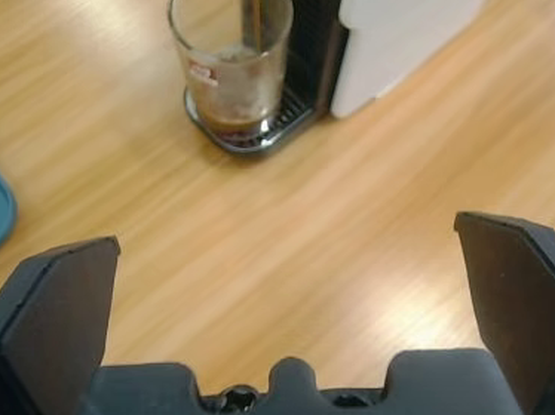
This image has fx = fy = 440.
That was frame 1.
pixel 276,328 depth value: 30.0 cm
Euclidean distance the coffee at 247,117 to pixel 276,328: 14.6 cm
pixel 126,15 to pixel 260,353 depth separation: 11.3 cm
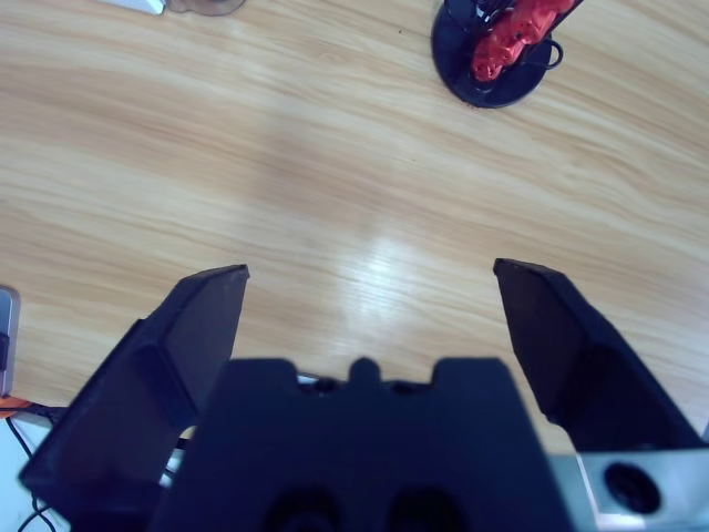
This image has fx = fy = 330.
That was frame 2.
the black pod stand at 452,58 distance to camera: 29.1 cm
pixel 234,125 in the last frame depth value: 29.2 cm
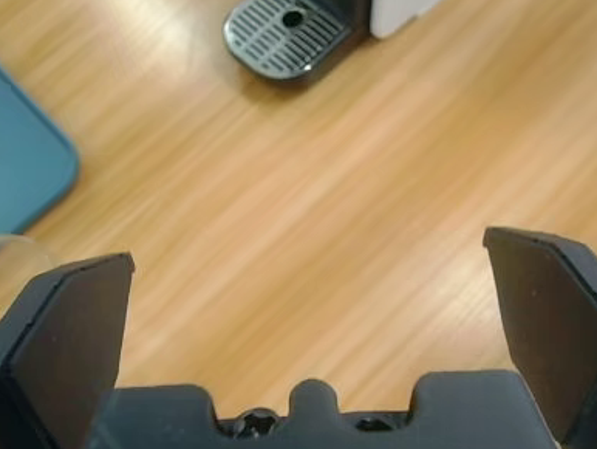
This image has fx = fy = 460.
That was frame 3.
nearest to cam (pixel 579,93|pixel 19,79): pixel 579,93
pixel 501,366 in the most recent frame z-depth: 28.0 cm
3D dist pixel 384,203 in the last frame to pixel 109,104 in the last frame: 23.4 cm
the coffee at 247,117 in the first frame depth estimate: 31.0 cm
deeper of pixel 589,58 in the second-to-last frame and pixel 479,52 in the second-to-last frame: pixel 589,58 in the second-to-last frame
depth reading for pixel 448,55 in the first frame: 40.5 cm
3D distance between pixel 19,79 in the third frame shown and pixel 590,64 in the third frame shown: 45.7 cm
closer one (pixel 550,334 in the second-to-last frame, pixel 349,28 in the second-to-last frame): pixel 550,334 in the second-to-last frame
